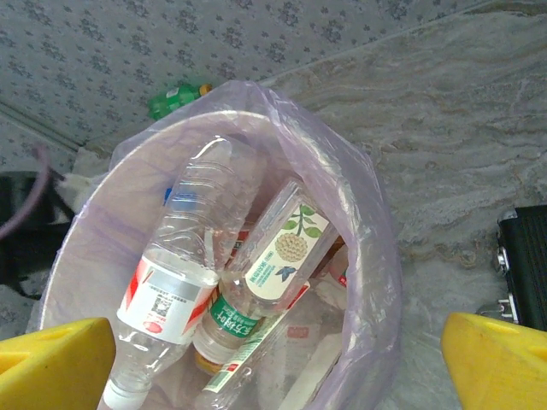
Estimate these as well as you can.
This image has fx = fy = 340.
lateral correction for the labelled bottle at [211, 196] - left
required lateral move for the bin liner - left
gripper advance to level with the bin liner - 21 centimetres
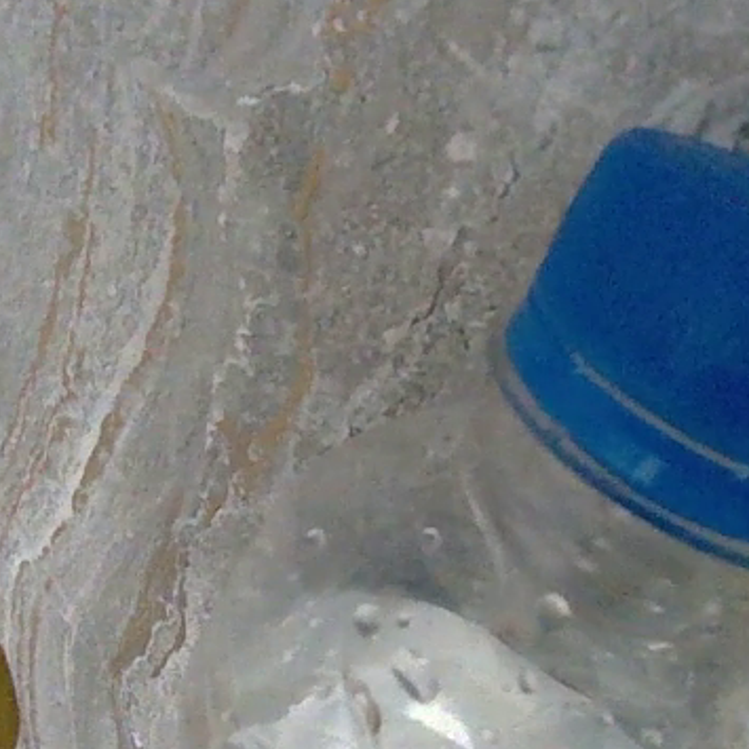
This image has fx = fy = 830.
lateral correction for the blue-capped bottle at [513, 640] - right
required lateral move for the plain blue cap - right
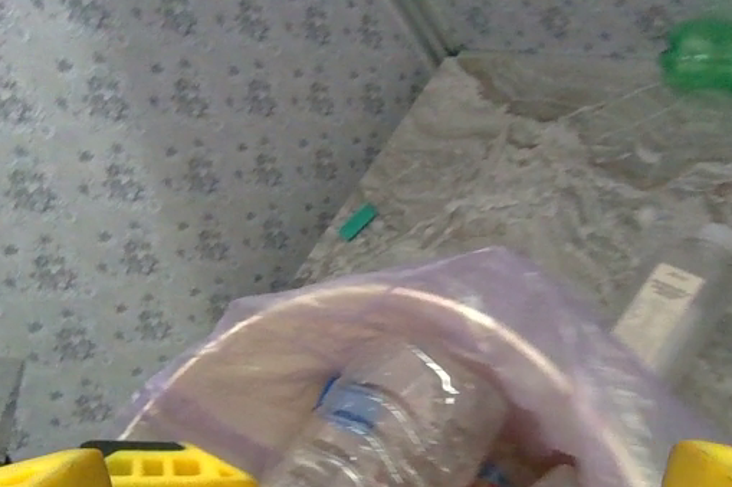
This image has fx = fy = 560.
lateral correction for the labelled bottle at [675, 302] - right
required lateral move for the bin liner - left
